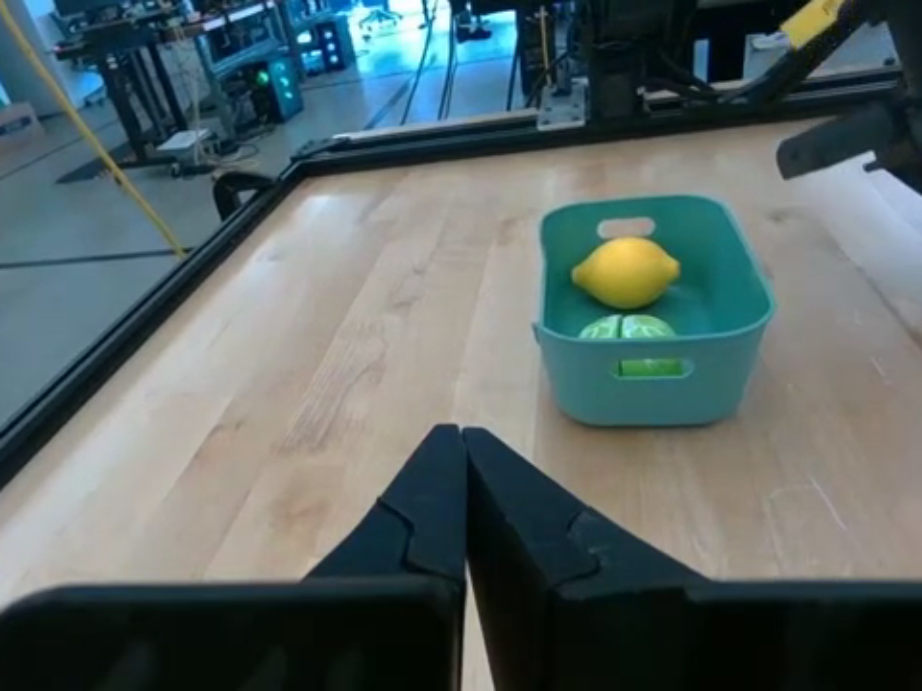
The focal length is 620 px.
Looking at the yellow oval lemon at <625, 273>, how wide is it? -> Maybe 45 millimeters.
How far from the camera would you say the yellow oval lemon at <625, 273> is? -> The camera is 353 millimeters from the yellow oval lemon at <625, 273>.
